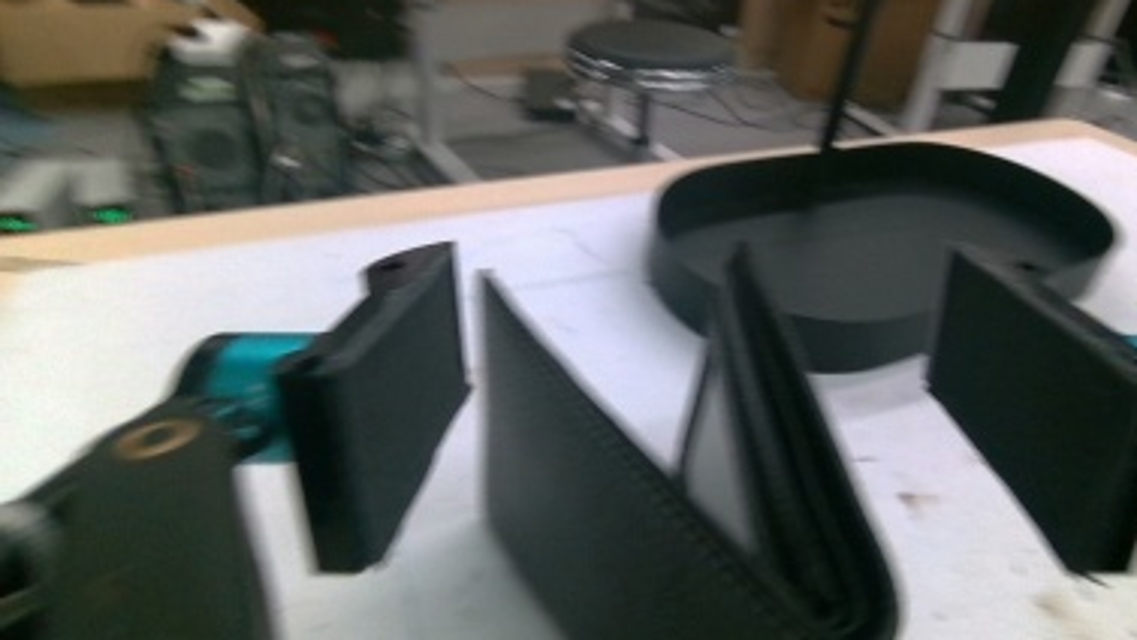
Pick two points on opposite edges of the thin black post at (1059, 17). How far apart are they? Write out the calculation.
Real size ≈ 10.1 cm
Edge pixels: (1038, 8), (1085, 29)
Size in the image = √((1085 - 1038)² + (29 - 8)²) = 51 px
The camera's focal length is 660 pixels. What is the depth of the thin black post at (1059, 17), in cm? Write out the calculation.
Distance from the camera = focal length · real size / size in the image = 660 · 10.1 / 51 = 130.7 cm
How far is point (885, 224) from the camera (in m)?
0.418
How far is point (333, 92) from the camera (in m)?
1.441
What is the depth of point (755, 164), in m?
0.406
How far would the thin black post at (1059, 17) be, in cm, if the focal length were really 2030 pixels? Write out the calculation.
Distance from the camera = focal length · real size / size in the image = 2030 · 10.1 / 51 = 402.0 cm
